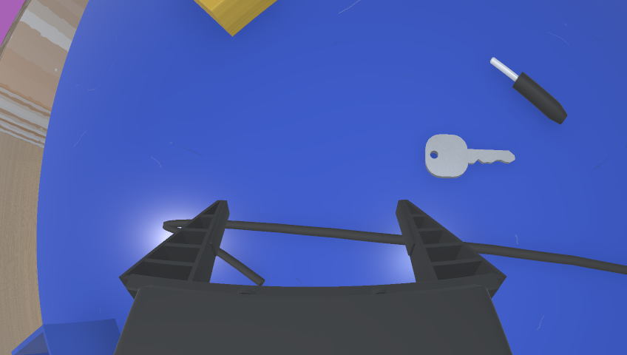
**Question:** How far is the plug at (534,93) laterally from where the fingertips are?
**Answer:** About 11.2 cm right.

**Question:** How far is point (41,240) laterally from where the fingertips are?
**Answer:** About 29.9 cm left.

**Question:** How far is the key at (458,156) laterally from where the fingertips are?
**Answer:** About 6.9 cm right.

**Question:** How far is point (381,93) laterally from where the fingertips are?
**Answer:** About 3.7 cm right.

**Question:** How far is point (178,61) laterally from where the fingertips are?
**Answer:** About 10.7 cm left.

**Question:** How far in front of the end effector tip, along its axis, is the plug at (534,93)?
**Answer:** 2.8 cm forward.

